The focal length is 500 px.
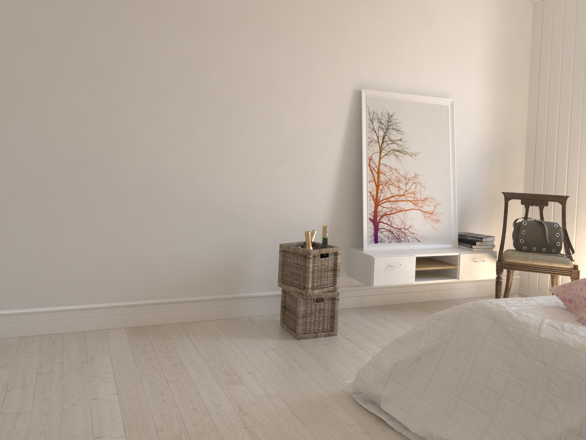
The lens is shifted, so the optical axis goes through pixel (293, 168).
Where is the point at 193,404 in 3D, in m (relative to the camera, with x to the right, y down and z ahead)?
(-0.43, 1.01, 2.17)

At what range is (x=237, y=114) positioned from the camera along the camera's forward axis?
10.9ft

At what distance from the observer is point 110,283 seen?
305cm

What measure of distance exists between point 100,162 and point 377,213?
190 cm

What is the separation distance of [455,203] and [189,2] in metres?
2.45

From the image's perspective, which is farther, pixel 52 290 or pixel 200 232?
pixel 200 232

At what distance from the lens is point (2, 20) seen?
2.77m

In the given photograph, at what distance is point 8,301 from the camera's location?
2831mm

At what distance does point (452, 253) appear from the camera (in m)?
3.68

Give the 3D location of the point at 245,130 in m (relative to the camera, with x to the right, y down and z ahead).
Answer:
(-0.31, -0.25, 3.35)

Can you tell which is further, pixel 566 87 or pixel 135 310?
pixel 566 87

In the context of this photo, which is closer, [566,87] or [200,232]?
[200,232]

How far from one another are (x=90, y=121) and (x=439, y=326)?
2208mm

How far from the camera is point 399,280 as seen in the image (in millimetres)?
3483

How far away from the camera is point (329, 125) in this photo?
361cm

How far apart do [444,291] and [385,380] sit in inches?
81.2

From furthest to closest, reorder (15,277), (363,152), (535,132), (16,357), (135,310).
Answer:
(535,132)
(363,152)
(135,310)
(15,277)
(16,357)

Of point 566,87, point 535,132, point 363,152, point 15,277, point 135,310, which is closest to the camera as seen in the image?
point 15,277

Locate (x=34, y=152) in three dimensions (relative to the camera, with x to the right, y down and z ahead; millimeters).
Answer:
(-1465, -93, 2856)

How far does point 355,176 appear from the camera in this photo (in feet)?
12.2

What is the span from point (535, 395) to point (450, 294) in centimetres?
246

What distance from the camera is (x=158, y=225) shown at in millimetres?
3149

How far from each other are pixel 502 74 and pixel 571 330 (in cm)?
294
